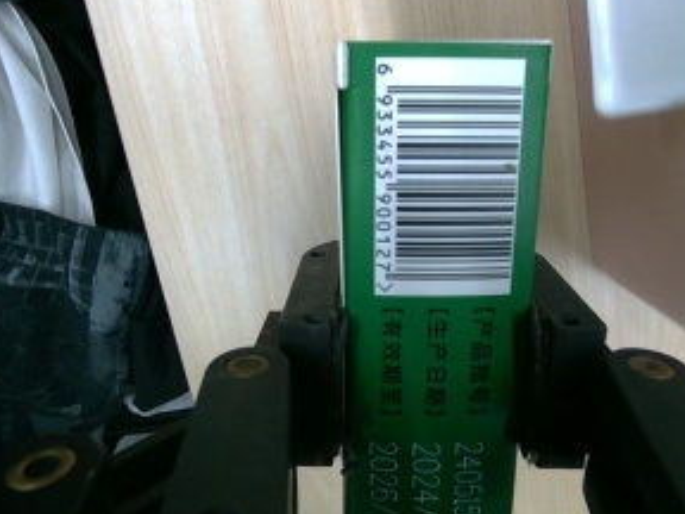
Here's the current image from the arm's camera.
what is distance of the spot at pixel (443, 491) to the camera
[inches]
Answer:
About 3.5 inches from the camera.
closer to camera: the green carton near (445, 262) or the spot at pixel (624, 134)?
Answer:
The green carton near (445, 262) sits closer.
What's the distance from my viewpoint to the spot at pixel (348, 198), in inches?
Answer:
The camera is 3.0 inches from the spot at pixel (348, 198).
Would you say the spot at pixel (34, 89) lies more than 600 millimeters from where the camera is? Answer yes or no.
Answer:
no
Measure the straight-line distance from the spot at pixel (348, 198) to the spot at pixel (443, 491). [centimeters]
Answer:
5.3 centimeters
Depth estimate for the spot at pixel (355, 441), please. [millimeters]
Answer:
I'd say 87 millimeters.
